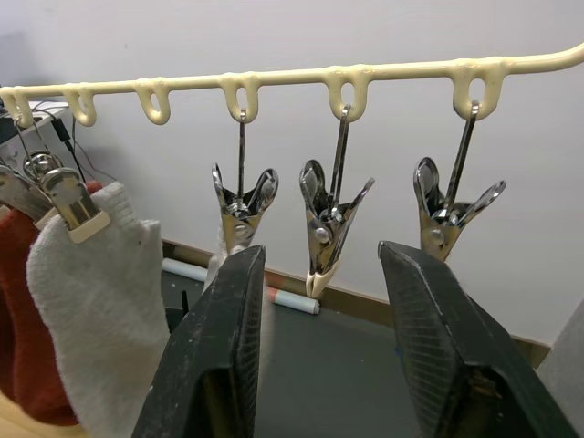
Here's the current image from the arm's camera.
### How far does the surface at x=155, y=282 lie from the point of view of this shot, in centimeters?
26.0 centimeters.

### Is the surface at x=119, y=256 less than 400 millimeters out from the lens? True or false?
True.

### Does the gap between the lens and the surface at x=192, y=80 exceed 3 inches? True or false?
True.

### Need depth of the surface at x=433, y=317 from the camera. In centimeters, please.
6.9 centimeters.

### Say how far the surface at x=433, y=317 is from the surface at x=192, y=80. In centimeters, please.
13.2 centimeters.

